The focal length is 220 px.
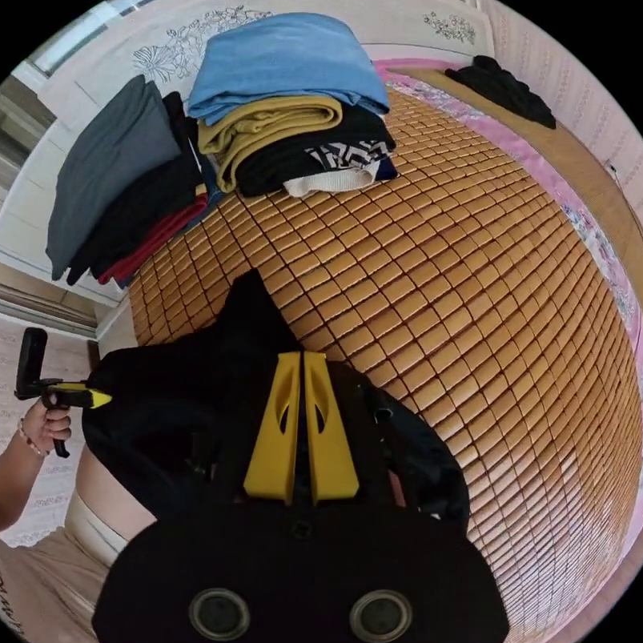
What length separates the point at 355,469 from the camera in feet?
0.19

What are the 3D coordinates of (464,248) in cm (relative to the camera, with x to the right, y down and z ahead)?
(18.5, -9.9, 25.7)

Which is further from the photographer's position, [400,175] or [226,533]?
[400,175]

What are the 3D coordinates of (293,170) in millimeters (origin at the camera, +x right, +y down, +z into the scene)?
(-31, -194, 254)

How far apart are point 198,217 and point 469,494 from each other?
0.53 metres

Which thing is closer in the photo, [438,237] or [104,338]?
[438,237]

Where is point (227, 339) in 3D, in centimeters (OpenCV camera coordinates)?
(-10.7, 1.9, 24.2)

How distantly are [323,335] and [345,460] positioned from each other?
0.620 ft

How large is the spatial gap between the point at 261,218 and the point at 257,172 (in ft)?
0.22

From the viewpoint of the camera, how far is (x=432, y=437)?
0.611ft

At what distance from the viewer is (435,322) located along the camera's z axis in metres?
0.24

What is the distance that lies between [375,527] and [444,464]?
7.90 inches

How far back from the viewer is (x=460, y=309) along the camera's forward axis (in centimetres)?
23.8

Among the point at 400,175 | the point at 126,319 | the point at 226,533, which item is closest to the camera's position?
the point at 226,533

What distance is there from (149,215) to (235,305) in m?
0.19

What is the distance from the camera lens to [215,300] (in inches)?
10.99

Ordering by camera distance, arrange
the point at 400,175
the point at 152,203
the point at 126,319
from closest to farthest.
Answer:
1. the point at 152,203
2. the point at 400,175
3. the point at 126,319

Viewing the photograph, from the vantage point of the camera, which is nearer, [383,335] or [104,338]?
[383,335]

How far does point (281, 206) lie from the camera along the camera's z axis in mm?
311

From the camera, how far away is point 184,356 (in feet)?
0.78

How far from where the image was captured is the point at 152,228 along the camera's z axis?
10.36 inches

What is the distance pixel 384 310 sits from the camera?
248mm

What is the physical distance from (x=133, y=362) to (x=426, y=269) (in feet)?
1.29
